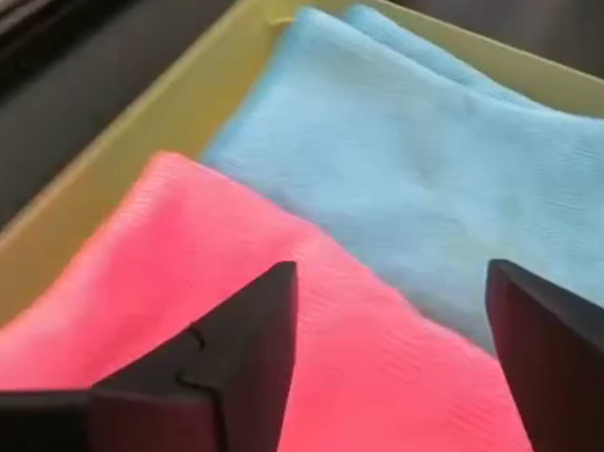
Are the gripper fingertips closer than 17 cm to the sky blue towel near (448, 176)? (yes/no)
yes

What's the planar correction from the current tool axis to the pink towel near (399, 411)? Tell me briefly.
You'd move 0.1 in right and 1.5 in down.

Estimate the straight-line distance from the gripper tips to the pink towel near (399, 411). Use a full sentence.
Right now, the pink towel near (399, 411) is 1.5 in from the gripper tips.

